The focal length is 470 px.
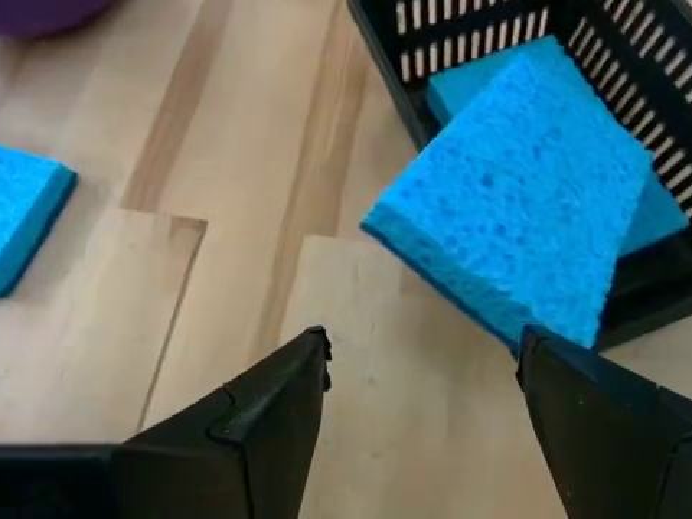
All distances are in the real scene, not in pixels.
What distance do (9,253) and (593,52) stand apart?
0.856ft

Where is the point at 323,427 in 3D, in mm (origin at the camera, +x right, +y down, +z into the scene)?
(-8, 62, 171)

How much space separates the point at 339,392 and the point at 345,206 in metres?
0.08

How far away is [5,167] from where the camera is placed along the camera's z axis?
20.8 centimetres

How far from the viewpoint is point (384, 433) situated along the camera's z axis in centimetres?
16.8

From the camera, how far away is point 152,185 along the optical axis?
0.22 meters

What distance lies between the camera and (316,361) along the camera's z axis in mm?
92

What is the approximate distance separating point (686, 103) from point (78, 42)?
28.9 cm

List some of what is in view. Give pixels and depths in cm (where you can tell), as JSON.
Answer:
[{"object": "black slatted basket", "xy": [668, 144], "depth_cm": 17.8}, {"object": "blue sponge", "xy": [524, 216]}]

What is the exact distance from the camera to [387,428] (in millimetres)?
168

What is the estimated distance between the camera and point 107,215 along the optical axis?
216 mm

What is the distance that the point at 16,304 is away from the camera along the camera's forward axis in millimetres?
203

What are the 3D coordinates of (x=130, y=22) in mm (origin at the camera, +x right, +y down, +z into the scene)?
(-115, -128, 260)

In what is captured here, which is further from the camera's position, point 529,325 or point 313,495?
point 313,495

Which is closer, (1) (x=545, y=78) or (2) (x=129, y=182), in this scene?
(1) (x=545, y=78)

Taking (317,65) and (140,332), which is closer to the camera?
(140,332)

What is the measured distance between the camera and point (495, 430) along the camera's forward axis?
16.4 cm

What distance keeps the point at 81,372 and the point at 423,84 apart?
19.0cm
